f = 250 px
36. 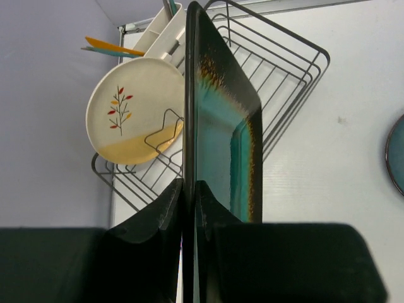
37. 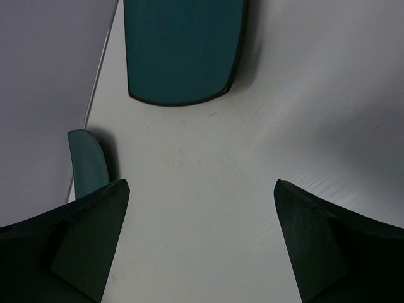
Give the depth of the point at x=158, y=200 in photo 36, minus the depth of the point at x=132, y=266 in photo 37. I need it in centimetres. -31.4 cm.
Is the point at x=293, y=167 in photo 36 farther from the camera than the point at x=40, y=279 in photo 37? Yes.
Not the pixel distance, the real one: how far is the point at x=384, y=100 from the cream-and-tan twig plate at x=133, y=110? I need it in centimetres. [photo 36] About 47.7 cm.
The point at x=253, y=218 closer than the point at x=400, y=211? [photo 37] No.
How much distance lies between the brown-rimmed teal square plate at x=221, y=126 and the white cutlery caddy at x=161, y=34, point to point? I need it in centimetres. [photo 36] About 31.0 cm.
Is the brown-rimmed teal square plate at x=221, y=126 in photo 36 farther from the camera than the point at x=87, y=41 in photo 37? No.
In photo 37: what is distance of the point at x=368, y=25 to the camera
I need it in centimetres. About 14.4 cm.
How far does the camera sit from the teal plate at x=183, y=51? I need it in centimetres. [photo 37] About 23.1 cm.
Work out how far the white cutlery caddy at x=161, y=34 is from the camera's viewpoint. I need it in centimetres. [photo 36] About 42.6 cm.
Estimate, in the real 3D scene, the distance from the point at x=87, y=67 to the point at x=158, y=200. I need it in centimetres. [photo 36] About 51.7 cm.
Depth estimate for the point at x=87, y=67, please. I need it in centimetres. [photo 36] About 52.5 cm.
